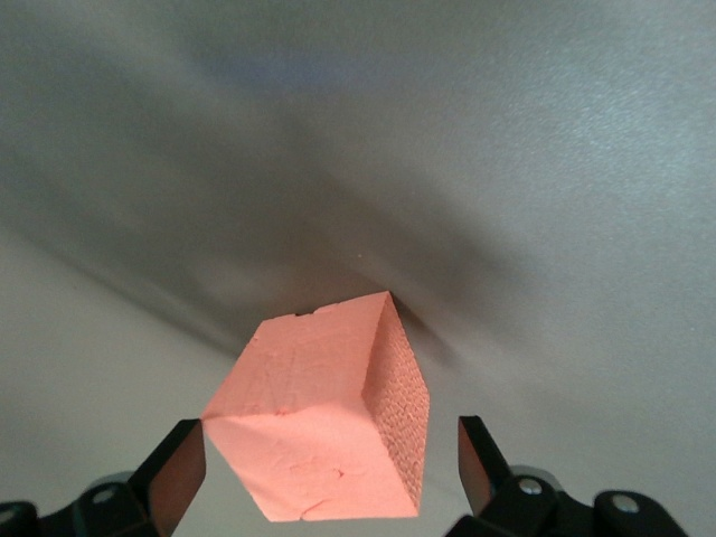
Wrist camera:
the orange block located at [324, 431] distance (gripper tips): 3.1 centimeters
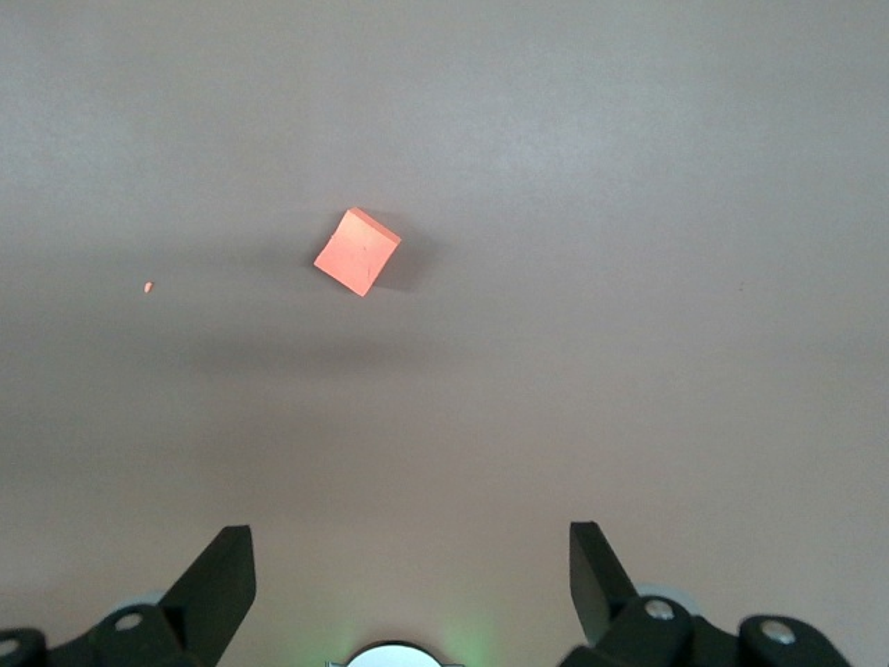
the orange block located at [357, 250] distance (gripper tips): 39.6 centimeters
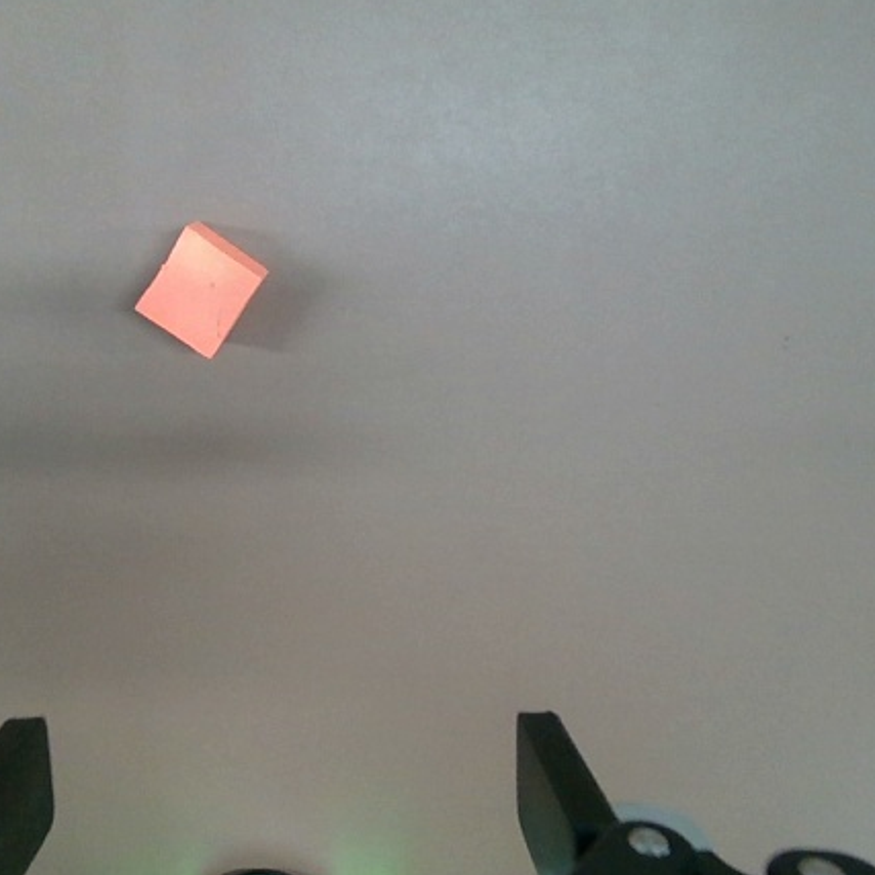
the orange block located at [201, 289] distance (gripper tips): 38.4 centimeters
